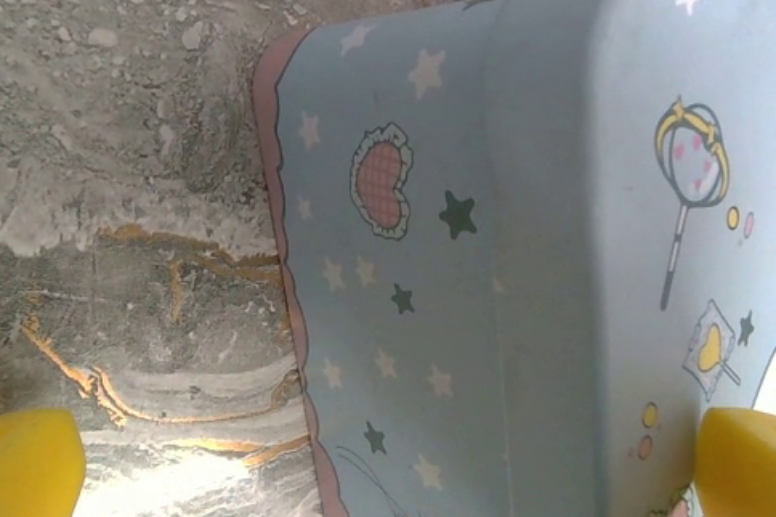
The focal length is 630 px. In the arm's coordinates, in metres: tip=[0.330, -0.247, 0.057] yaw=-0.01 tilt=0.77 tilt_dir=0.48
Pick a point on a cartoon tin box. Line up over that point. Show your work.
Cartoon tin box: at (576, 203)
Going straight down, the gripper lands at: (241, 363)
Error right in the picture: about 0.002 m
Error up in the picture: about 0.038 m
Picture right, in the arm's axes = (cos(yaw), sin(yaw)) = (cos(-0.01), sin(-0.01)) = (1.000, -0.010)
Picture up, in the arm's axes = (-sin(yaw), cos(yaw)) = (0.010, 1.000)
Move = error right * picture right + error up * picture up = 0.002 * (1.000, -0.010) + 0.038 * (0.010, 1.000) = (0.002, 0.038) m
New position = tip + move = (0.330, -0.247) + (0.002, 0.038) = (0.332, -0.209) m
Length of the move = sqrt(0.002^2 + 0.038^2) = 0.038 m
Lined up already (within 0.02 m)? 0.038 >= 0.02, so no
